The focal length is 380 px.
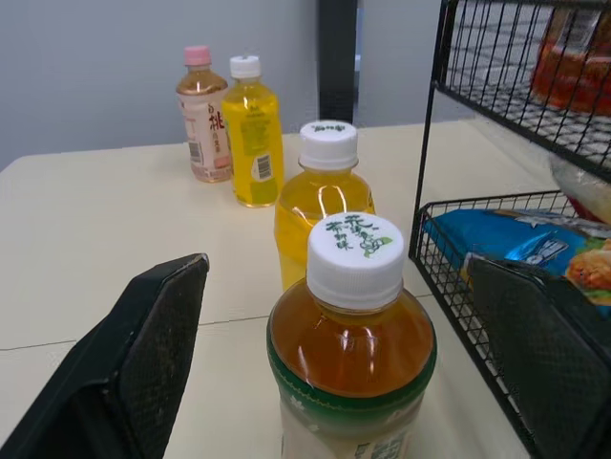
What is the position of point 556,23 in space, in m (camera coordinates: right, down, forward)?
(0.135, -0.111, 0.199)

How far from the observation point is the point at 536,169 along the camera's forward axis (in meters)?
0.48

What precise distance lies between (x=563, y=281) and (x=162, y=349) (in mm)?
78

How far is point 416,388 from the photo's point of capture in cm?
11.8

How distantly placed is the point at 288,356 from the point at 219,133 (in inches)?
14.65

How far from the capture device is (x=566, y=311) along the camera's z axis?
2.56 inches

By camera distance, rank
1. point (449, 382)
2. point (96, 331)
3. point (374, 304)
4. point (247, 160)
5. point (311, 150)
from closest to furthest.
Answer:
1. point (96, 331)
2. point (374, 304)
3. point (311, 150)
4. point (449, 382)
5. point (247, 160)

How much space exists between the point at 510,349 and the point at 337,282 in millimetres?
45

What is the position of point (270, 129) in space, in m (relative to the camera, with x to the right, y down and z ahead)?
(-0.035, -0.101, 0.378)

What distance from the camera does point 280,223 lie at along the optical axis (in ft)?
0.67

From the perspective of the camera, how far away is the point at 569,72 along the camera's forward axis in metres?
0.20

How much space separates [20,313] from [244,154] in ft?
0.78

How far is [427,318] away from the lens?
133 millimetres

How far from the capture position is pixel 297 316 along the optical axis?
0.421 feet

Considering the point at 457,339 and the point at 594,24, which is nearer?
the point at 594,24

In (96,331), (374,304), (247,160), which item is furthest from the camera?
(247,160)

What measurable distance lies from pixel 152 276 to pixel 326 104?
0.71 m

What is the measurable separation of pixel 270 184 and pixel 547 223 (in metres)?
0.26

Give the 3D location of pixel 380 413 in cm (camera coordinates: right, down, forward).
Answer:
(2.3, 5.5, 11.3)

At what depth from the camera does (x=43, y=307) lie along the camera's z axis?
308mm

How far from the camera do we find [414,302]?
0.14 meters

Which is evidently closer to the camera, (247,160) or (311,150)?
(311,150)

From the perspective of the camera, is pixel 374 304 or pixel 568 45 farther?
pixel 568 45
